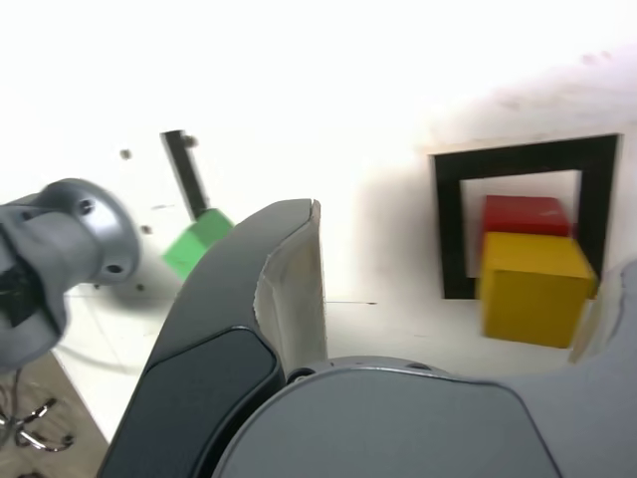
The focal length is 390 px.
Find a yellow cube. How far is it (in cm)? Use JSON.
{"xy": [535, 284], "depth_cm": 17.2}
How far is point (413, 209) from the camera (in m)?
0.258
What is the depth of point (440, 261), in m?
0.268
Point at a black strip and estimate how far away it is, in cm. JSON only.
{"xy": [182, 163], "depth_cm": 29.6}
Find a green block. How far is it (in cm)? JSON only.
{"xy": [211, 228], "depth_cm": 28.8}
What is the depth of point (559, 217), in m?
0.204
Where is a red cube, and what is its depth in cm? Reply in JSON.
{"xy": [521, 214], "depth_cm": 21.1}
